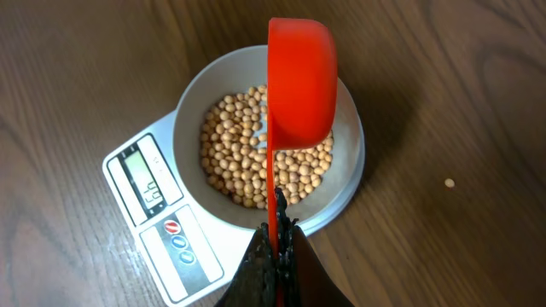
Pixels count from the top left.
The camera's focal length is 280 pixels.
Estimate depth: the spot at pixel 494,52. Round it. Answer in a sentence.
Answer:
The distance from the camera to the spot at pixel 494,52 is 0.25 metres.
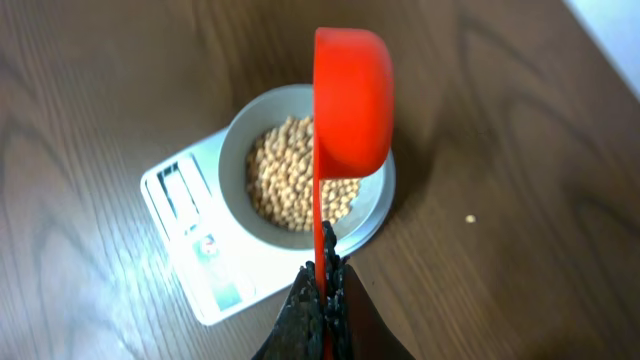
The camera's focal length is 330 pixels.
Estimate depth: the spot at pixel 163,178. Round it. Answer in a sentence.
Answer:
The distance from the camera to the spot at pixel 163,178 is 0.30 metres.
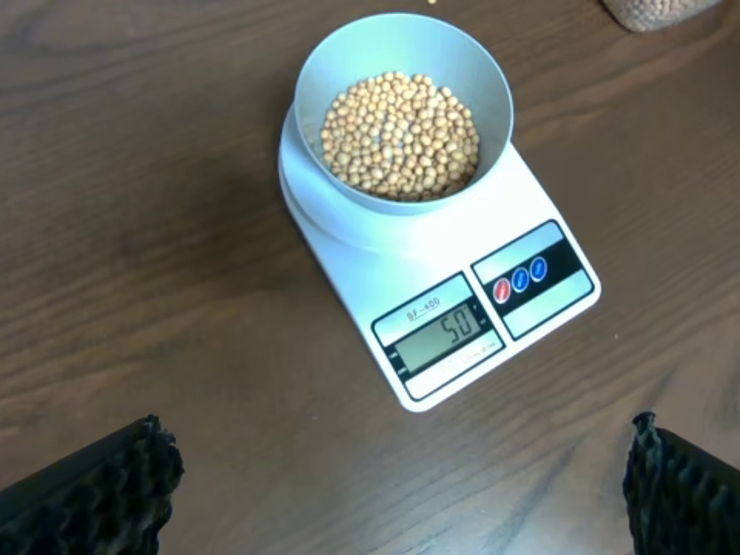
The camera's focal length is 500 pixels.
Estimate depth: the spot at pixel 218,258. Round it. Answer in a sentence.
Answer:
The distance from the camera to the spot at pixel 218,258 is 0.33 metres.
